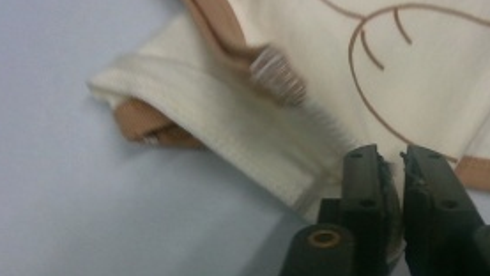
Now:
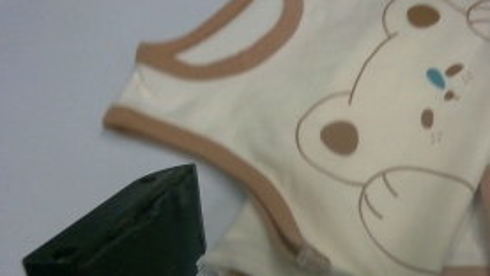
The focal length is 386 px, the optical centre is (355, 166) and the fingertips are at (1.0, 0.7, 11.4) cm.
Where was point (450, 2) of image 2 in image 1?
out of view
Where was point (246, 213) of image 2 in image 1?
[175, 24]
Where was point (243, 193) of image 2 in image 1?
out of view
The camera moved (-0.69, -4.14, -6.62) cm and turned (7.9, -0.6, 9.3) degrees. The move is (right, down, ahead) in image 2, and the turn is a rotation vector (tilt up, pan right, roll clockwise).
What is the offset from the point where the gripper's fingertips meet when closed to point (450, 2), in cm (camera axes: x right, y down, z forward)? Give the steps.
Match in image 1: out of view, so can't triangulate
Depth ≈ 27.5 cm
Right of the camera = (x − centre x) × depth / focal length = (450 − 355) × 27.5 / 386 = 6.8 cm
Down from the camera = (y − centre y) × depth / focal length = (2 − 166) × 27.5 / 386 = -11.7 cm
From the fingertips = (right, down, depth) − fingertips = (6.8, -11.7, 27.5) − (1.0, 0.7, 11.4) = (5.8, -12.4, 16.1) cm
Between the fingers? no
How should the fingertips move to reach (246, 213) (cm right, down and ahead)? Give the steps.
Match in image 1: (175, 24)
Lens distortion: small
Corrected for the turn = (175, 24) rotated by (-7.9, 0.6, -9.3) degrees = (170, 111)
Parallax in y = 111 − 213 = -102 px
Pixels from centre = 111 − 166 = -55 px
Depth = (focal length × move down − pixels from centre × move ahead) / parallax = (386 × (-4.14) − (-55) × (-6.62)) / (-102) = (-1598.04 − 364.1) / (-102) = -1962.14 / (-102) = 19.2 cm
Right of the camera = (x − centre x) × depth / focal length = (246 − 355) × 19.2 / 386 = -5.4 cm
Down from the camera = (y − centre y) × depth / focal length = (213 − 166) × 19.2 / 386 = 2.3 cm
From the fingertips = (right, down, depth) − fingertips = (-5.4, 2.3, 19.2) − (1.0, 0.7, 11.4) = (-6.4, 1.6, 7.8) cm
Between the fingers? no
